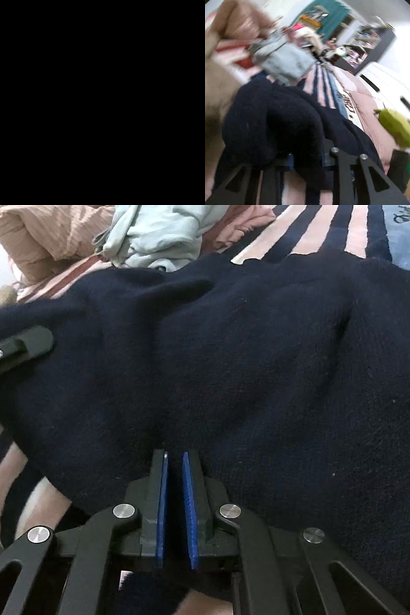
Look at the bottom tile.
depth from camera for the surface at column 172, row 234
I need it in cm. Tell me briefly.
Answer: It's about 29.6 cm away.
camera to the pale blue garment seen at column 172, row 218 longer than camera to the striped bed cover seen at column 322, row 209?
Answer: no
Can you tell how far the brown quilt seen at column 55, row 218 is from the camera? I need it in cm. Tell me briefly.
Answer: 46.9 cm or so.
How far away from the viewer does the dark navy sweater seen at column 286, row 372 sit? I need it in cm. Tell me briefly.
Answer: It's about 12.1 cm away.
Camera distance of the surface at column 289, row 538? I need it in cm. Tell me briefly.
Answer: The depth is 7.1 cm.
